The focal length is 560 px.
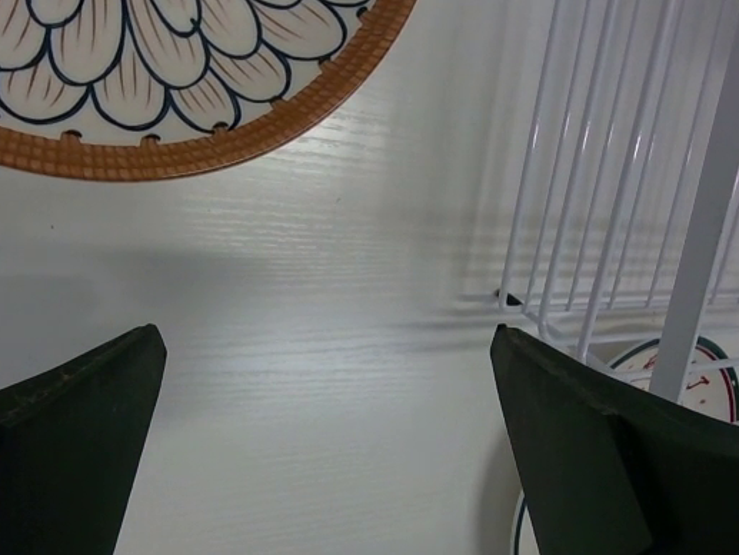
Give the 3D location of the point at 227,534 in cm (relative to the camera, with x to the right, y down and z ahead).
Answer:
(-6.2, 11.3, 24.4)

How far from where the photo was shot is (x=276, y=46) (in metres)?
0.18

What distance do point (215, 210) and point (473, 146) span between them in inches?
4.73

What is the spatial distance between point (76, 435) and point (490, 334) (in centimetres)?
22.1

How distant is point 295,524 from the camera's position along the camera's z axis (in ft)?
0.85

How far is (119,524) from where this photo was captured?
0.394 ft

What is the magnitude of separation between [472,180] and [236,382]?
137 millimetres

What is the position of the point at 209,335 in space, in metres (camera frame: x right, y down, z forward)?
(-0.063, 0.023, 0.217)

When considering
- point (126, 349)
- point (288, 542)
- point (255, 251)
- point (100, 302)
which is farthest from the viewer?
point (288, 542)

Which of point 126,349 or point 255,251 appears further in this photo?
point 255,251

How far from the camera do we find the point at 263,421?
0.24 m

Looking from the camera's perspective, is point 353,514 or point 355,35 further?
point 353,514

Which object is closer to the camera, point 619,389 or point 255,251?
point 619,389

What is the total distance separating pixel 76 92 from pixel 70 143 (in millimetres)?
19

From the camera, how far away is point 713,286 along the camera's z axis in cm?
37.1

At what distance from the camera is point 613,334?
33.4 centimetres

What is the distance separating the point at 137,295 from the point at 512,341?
13.6 centimetres

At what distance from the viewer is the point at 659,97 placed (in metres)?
0.30

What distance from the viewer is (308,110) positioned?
0.581 ft

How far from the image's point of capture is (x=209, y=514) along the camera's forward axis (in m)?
0.24

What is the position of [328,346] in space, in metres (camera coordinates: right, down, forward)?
(-0.018, 0.030, 0.244)

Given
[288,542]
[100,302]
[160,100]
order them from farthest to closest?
[288,542] > [100,302] > [160,100]

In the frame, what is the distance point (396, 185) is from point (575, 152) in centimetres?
10.5
